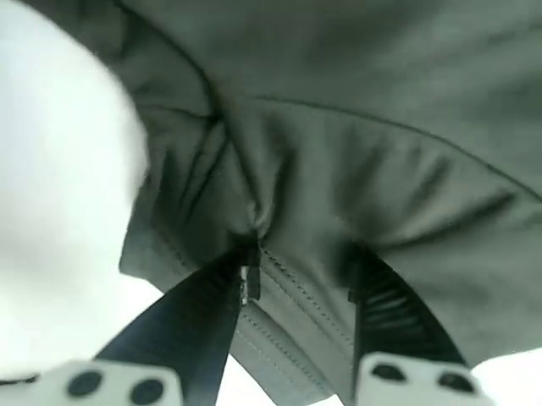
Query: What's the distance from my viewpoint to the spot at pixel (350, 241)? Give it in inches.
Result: 4.8 inches
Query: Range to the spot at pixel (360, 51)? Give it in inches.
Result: 3.8 inches
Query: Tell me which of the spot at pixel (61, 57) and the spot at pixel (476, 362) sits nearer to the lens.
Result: the spot at pixel (61, 57)
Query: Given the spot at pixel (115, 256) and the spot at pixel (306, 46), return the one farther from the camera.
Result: the spot at pixel (115, 256)
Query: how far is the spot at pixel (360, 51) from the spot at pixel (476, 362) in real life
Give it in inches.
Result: 4.5 inches
